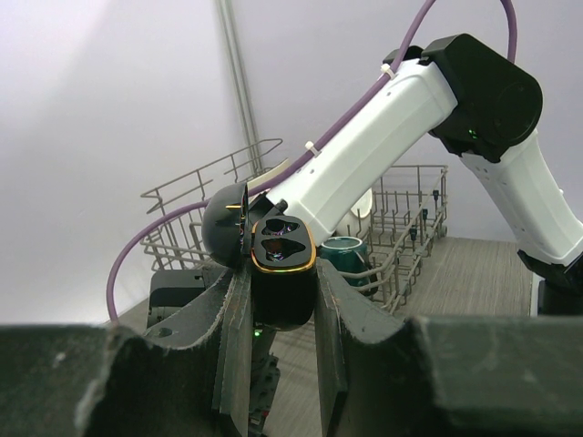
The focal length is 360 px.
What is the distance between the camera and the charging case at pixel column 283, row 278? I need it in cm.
12
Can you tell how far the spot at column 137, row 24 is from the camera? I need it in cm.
76
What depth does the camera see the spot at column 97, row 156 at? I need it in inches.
28
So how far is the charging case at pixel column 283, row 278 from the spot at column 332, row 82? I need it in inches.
33
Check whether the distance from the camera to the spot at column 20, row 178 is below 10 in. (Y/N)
N
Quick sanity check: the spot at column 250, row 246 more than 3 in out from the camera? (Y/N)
Y
